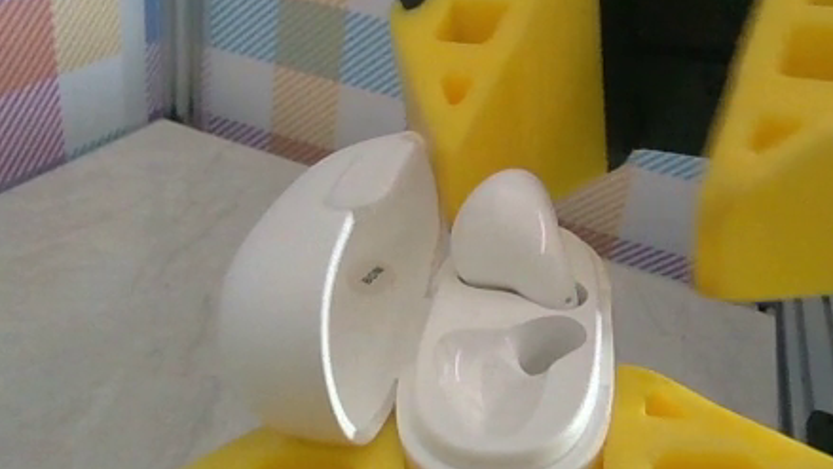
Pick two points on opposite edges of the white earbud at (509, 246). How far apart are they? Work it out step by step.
Physical size ≈ 1.3 cm
Endpoints: (453, 264), (559, 232)
Size in pixels = √((559 - 453)² + (264 - 232)²) = 111 px
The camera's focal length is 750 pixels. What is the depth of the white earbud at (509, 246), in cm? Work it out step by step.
Distance from the camera = focal length × physical size / size in pixels = 750 × 1.3 / 111 = 8.8 cm
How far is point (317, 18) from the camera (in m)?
0.854
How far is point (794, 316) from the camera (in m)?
0.723
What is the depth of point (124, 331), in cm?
55.1
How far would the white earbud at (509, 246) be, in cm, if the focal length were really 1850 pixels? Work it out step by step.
Distance from the camera = focal length × physical size / size in pixels = 1850 × 1.3 / 111 = 21.7 cm
